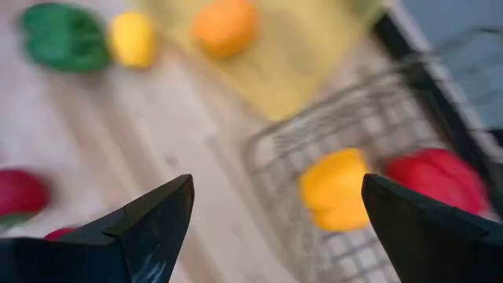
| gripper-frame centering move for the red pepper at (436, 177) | right by 15.9 cm; down by 5.7 cm |
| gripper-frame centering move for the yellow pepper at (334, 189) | right by 6.7 cm; down by 7.4 cm |
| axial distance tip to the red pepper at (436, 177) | 11.6 cm |
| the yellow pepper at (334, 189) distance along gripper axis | 12.3 cm |
